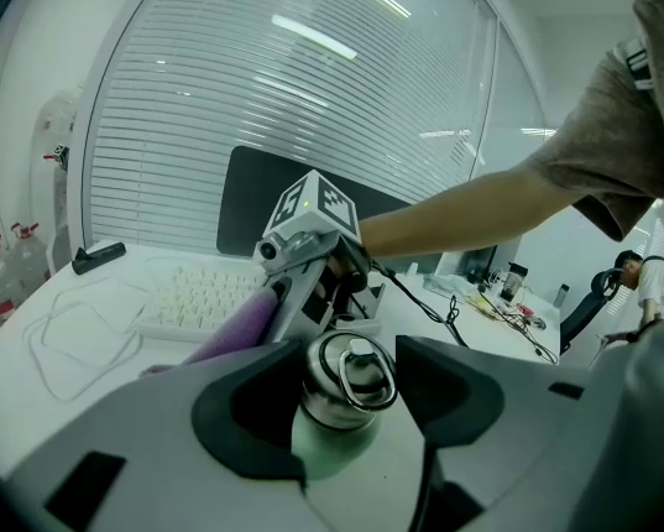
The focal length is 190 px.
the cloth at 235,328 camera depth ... 10.5 cm
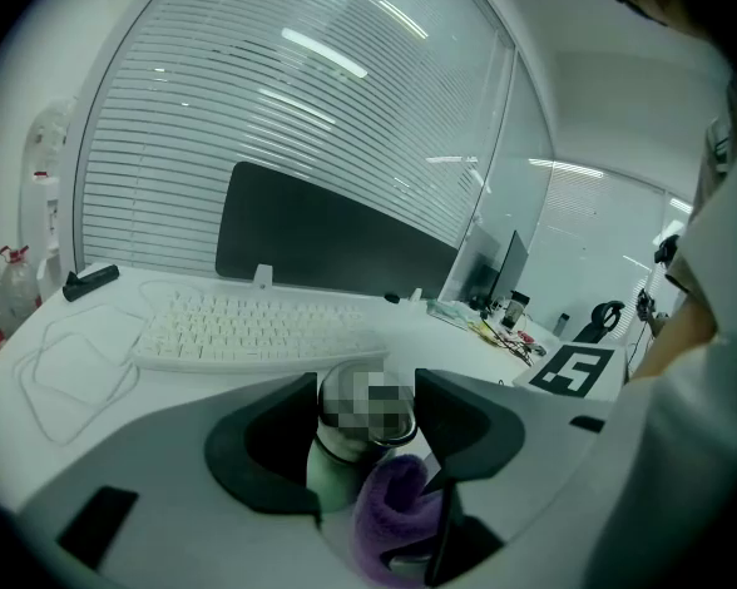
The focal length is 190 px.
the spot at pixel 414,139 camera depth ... 46.1 cm
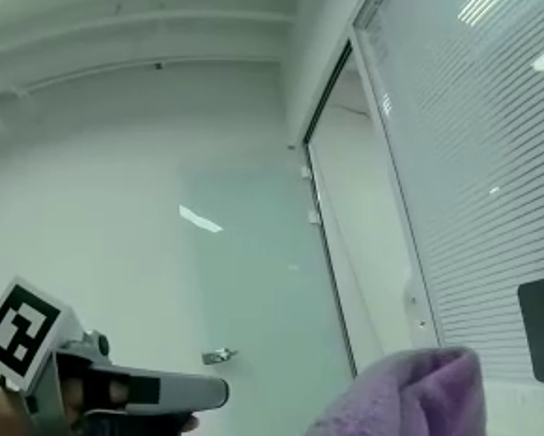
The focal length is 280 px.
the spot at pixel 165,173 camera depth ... 227.9 cm
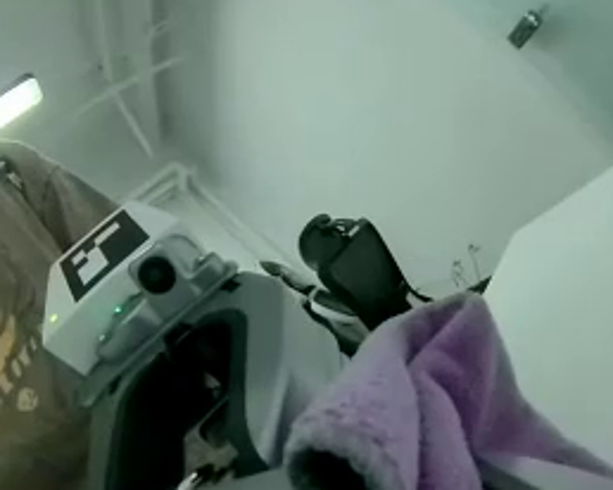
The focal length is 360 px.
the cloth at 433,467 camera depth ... 6.6 cm
